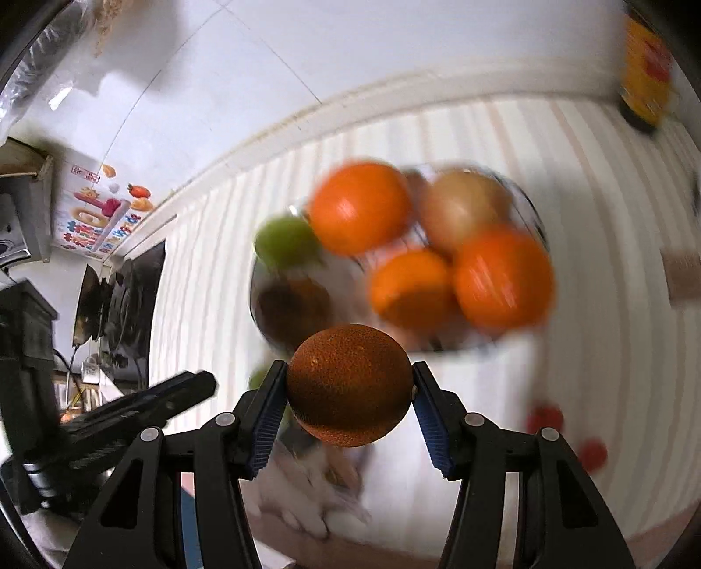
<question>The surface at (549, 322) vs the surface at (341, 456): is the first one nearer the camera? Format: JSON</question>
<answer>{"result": true}</answer>
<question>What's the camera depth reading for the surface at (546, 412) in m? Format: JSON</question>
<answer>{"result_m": 0.135}</answer>
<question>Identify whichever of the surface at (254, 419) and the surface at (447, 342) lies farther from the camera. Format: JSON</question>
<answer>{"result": "surface at (447, 342)"}</answer>
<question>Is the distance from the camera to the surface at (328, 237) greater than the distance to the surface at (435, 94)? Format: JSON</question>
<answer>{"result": false}</answer>
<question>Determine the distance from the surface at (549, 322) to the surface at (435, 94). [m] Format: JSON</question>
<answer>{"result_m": 0.270}</answer>
